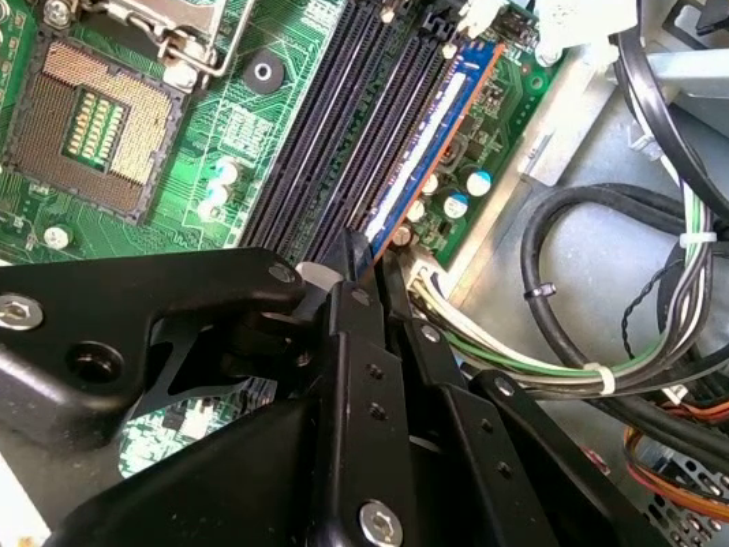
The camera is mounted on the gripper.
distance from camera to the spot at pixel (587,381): 0.144 meters
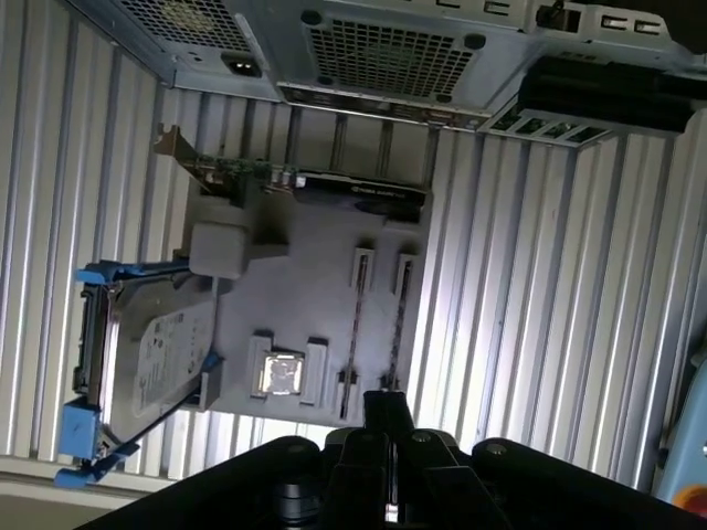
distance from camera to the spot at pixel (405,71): 0.261 meters
